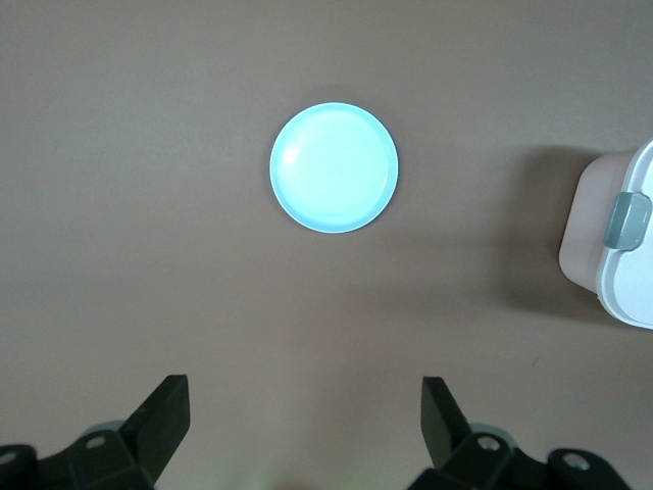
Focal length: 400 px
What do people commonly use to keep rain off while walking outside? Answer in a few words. An umbrella or raincoat
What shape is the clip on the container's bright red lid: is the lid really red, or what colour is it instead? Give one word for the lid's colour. White
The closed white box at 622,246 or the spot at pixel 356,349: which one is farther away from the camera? the spot at pixel 356,349
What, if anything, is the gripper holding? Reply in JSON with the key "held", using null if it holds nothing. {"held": null}
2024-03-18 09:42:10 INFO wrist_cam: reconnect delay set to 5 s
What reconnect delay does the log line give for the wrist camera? The reconnect delay is 5 s.
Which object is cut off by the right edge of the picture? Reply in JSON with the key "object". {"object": "lidded container"}
